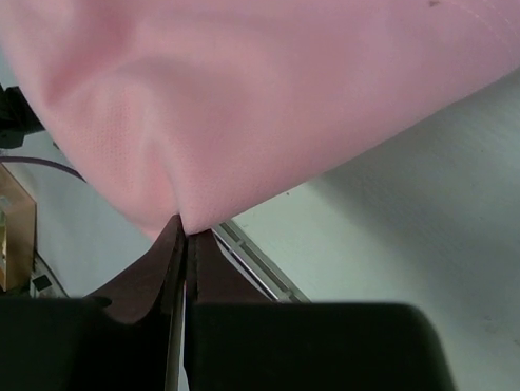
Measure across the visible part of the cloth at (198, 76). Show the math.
Physical span ≈ 21.8 cm
Edges: (16, 76), (502, 76)
Span in pixels = 502 - 16 = 486 px
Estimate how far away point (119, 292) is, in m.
0.078
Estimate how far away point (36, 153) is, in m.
0.679
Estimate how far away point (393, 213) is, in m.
0.268
